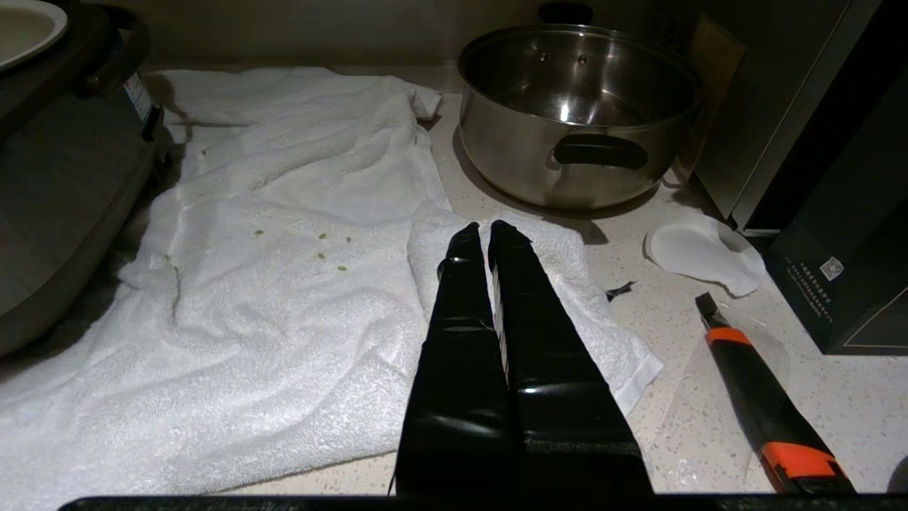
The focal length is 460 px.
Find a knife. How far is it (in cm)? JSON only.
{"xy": [766, 397], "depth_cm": 31.8}
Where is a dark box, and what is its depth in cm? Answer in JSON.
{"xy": [844, 233], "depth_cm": 35.8}
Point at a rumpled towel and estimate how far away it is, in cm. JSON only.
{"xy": [284, 233], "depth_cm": 43.2}
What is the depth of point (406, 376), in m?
0.33
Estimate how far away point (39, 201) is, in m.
0.31
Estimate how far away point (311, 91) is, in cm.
59.9
